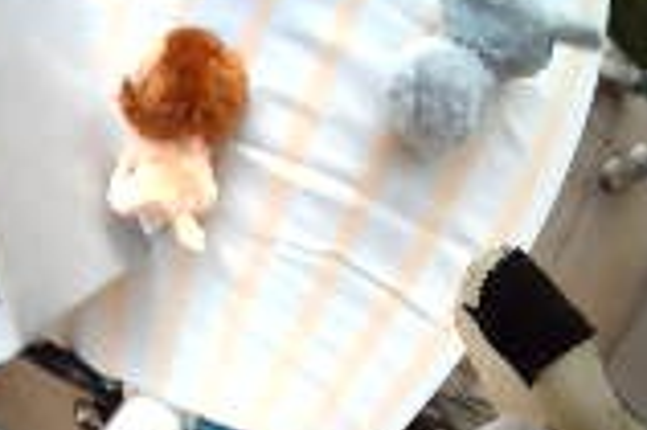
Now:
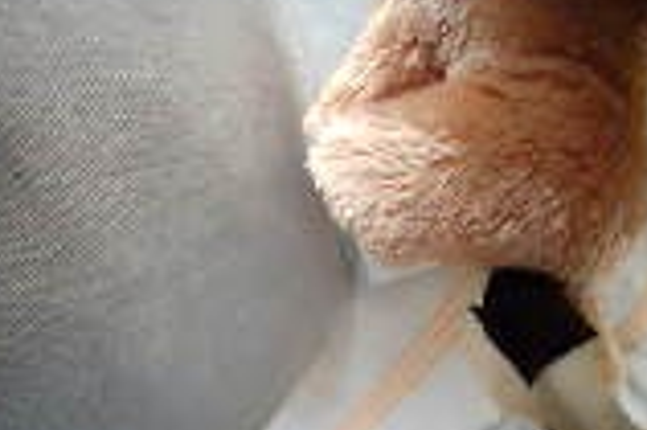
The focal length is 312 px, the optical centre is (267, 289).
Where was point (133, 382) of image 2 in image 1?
[69, 247]
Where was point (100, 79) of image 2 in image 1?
[58, 179]
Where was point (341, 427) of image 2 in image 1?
[167, 323]
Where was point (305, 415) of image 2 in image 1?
[148, 322]
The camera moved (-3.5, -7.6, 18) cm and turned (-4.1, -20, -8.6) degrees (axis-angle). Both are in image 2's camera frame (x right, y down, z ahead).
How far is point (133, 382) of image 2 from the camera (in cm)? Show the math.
In image 1: (69, 247)
Lens distortion: too large to triangulate
Estimated depth ~ 4.9 cm
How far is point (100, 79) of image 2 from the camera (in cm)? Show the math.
In image 1: (58, 179)
Lens distortion: too large to triangulate
Estimated depth ~ 4.0 cm
